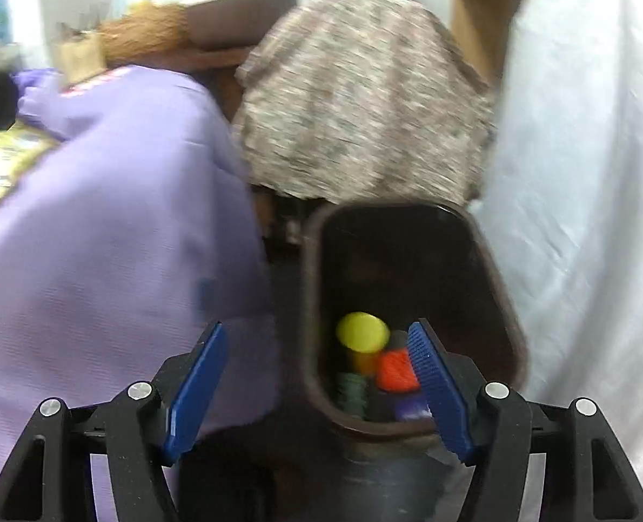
(1) Measure the straight-line distance from point [528, 70] to point [146, 284]. In centimeters, please.
Solution: Just about 47.3 cm.
(2) The yellow can at [361, 333] is how far from the camera (centimeters)?
Solution: The depth is 50.9 cm.
(3) Estimate, in the real 3D scene, the distance from the yellow can at [361, 333] to point [256, 358]. In centimeters, please.
Solution: About 17.2 cm, straight-line.
(4) Check whether the distance from the camera to point [146, 284] exceeds 34 cm. (Y/N)
Solution: N
(5) Which one is more in the foreground, the dark bin at [413, 269] or point [256, 358]?
Solution: Should be point [256, 358].
(6) How distant is the orange ball at [396, 371] from the dark bin at [413, 269] (centimeters)?
Solution: roughly 17.7 cm
